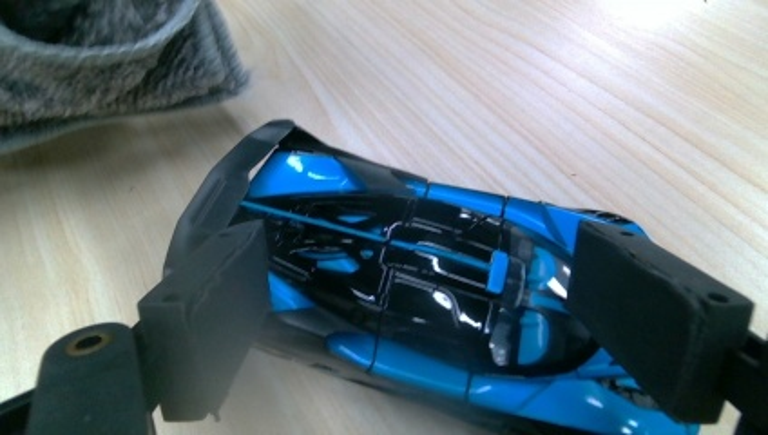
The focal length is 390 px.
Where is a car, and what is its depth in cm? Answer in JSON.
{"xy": [419, 265], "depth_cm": 9.9}
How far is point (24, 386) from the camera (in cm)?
11.5
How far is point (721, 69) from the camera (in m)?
0.180
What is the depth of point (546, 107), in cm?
17.3
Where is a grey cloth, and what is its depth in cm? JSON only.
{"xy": [169, 64], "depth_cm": 14.1}
